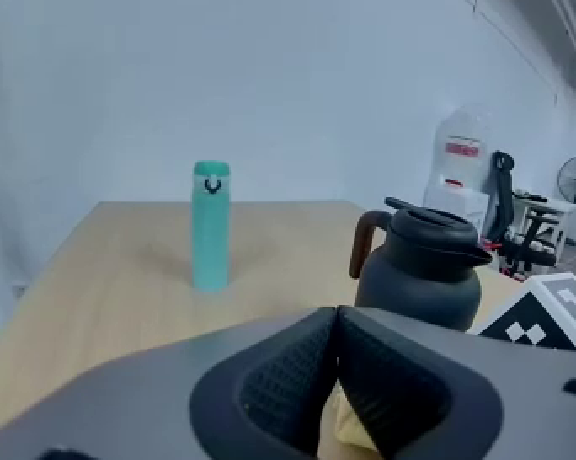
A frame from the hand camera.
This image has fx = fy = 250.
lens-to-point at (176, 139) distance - 87.5 centimetres
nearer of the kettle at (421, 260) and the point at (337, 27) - The kettle at (421, 260)
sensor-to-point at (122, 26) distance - 65.2 centimetres
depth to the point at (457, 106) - 131.6 centimetres
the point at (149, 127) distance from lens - 82.7 centimetres
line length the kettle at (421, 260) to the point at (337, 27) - 113.9 centimetres
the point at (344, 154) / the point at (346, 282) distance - 78.1 centimetres
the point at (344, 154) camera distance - 113.9 centimetres
